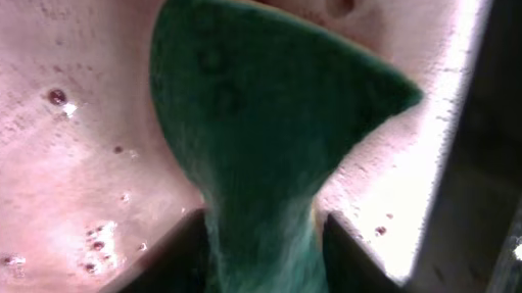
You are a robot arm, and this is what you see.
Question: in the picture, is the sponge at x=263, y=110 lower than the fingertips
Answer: No.

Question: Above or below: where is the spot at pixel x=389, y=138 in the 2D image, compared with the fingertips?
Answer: The spot at pixel x=389, y=138 appears above the fingertips in the 2D image.

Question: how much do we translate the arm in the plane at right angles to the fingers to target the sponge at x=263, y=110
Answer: The move is 0.0cm to the right and 3.5cm up.

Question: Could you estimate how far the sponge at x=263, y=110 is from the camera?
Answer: Around 8.3cm.

